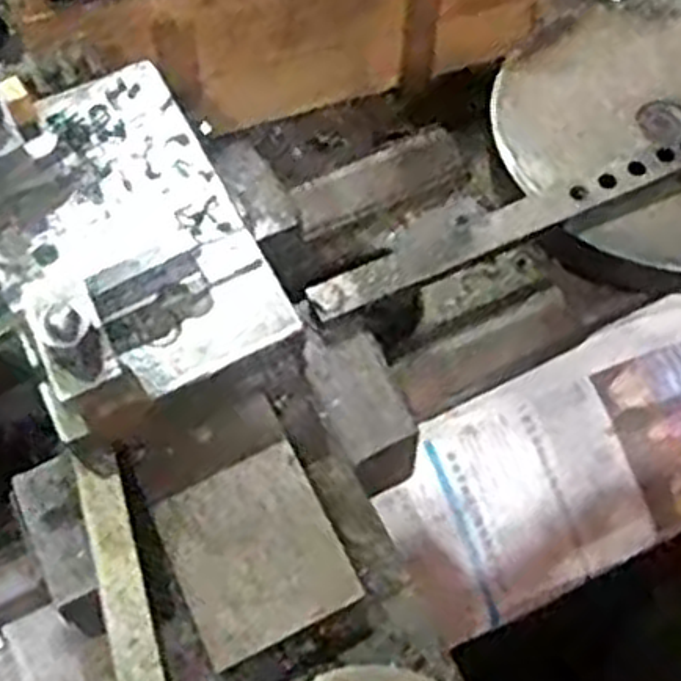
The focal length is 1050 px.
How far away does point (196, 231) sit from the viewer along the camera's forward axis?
485mm

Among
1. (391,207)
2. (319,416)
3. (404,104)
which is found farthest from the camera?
(404,104)

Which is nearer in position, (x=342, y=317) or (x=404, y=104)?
(x=342, y=317)

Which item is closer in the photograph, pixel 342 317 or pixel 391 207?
pixel 342 317

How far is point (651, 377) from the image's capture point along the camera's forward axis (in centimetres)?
63.4

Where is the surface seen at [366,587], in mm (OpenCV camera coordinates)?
(11, 104, 469)

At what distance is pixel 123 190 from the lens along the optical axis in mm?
496

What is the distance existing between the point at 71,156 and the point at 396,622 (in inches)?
10.22

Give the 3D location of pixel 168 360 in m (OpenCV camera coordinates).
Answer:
(-0.074, 0.008, 0.453)

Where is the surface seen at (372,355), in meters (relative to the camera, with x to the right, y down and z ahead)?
(0.016, 0.006, 0.521)

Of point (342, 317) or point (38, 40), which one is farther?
point (38, 40)

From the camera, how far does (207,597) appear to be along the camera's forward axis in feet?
1.484

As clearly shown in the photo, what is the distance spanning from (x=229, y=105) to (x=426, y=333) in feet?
0.834

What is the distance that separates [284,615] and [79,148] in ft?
0.780

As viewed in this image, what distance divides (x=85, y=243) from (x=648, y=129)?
0.314 meters

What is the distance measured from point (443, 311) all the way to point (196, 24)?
242 millimetres

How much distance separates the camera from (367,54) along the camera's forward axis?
2.405 ft

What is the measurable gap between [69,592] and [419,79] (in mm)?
444

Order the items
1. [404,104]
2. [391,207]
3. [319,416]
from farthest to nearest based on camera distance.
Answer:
[404,104]
[391,207]
[319,416]

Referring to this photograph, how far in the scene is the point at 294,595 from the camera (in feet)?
1.481

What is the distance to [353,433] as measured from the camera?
1.647 ft

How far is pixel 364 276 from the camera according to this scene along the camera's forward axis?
52.4 cm

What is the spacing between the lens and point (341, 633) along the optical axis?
463 millimetres
